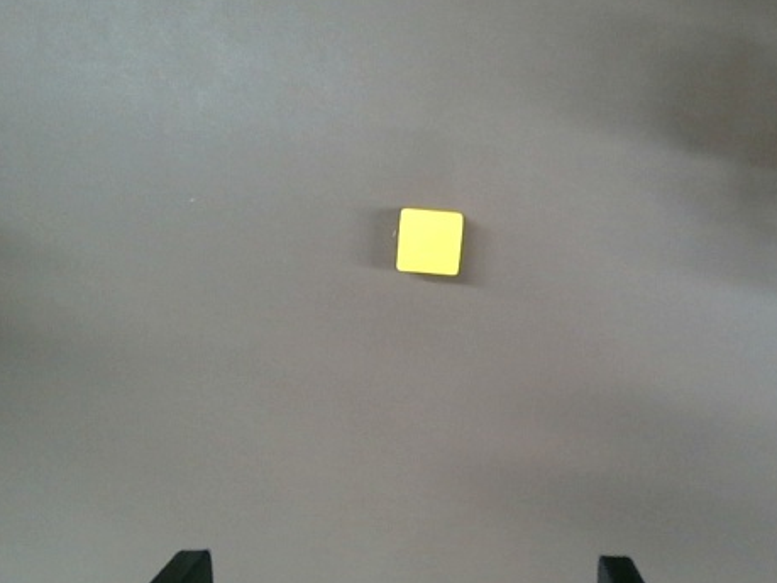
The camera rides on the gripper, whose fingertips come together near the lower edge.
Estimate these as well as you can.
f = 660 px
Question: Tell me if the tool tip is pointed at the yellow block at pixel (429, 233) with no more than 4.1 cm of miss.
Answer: No.

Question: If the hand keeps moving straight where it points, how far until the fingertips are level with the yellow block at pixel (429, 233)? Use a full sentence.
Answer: The remaining forward travel before the fingers are even with the yellow block at pixel (429, 233) is 0.372 m.

